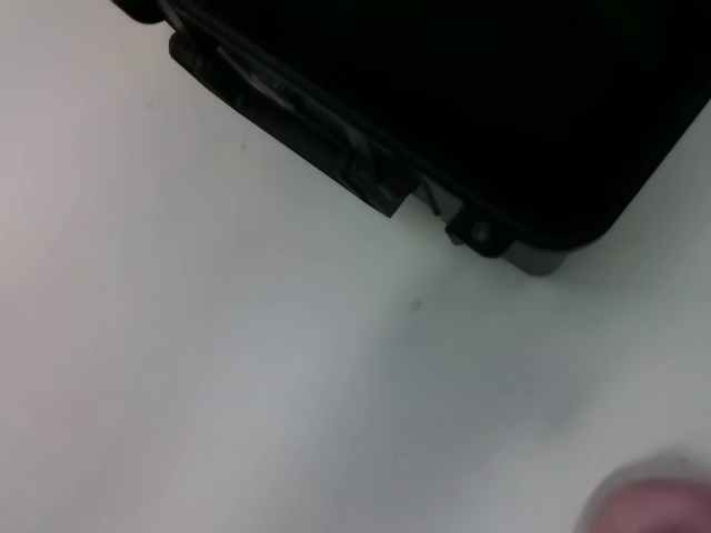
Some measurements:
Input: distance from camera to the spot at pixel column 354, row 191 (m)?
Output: Roughly 0.282 metres from the viewpoint.
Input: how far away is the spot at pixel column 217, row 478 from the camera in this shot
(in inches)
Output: It's roughly 12.6 inches from the lens.
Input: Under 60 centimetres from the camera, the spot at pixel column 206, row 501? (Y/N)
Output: Y
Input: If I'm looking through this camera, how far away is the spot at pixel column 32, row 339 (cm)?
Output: 35.2 centimetres or so.
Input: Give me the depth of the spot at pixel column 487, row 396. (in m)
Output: About 0.298 metres.
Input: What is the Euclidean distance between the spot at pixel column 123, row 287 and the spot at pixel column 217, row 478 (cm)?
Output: Roughly 10.4 centimetres in a straight line.
